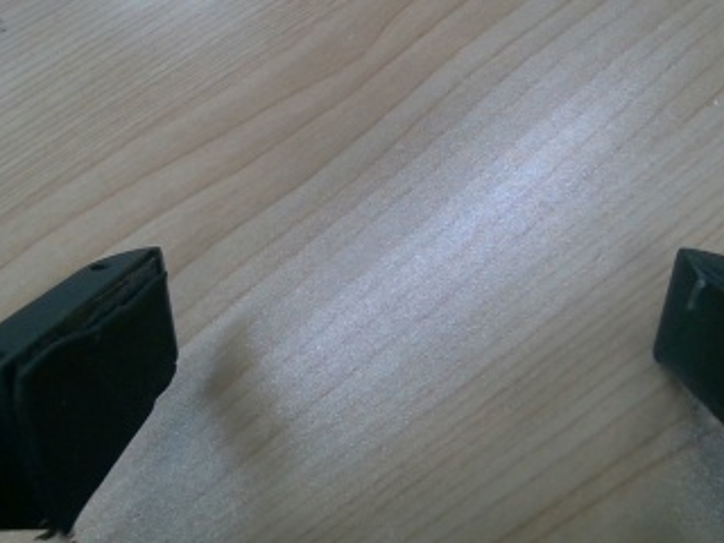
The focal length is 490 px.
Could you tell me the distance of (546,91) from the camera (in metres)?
0.12

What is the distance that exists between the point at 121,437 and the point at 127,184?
7.7 cm

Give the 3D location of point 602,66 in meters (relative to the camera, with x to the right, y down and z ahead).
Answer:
(0.062, -0.053, 0.123)

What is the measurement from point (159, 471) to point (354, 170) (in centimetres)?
8.2

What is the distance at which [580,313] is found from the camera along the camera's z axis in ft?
0.35

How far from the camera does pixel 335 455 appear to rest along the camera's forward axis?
4.06 inches

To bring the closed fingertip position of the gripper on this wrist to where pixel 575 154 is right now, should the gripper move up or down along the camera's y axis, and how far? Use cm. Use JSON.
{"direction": "up", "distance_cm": 3.0}

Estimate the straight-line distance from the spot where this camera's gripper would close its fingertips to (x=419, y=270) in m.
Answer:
0.004

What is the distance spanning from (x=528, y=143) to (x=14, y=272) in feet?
0.43

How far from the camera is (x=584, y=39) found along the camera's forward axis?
126 millimetres

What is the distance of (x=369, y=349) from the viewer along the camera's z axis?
109 millimetres

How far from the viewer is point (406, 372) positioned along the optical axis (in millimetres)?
106

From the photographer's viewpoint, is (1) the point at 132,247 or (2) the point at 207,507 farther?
(1) the point at 132,247

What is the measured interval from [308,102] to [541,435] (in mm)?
99

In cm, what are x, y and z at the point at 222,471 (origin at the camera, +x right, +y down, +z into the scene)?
(-2.9, 4.3, 10.5)

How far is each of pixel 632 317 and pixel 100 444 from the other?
10.2 cm

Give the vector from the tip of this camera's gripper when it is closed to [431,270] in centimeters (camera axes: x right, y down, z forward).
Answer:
(0.1, -0.2, 0.2)

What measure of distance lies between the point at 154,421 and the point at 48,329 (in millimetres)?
54

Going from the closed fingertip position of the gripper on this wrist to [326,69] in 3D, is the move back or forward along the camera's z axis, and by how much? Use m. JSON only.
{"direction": "forward", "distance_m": 0.023}

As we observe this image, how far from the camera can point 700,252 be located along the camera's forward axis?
0.08 metres

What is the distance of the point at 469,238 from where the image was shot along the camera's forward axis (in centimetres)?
11.4

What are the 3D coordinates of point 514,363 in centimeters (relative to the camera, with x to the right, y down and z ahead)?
(3.3, 2.0, 10.4)

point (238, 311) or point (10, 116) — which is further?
point (10, 116)

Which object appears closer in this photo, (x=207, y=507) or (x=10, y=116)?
(x=207, y=507)

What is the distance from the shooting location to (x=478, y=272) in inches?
4.37
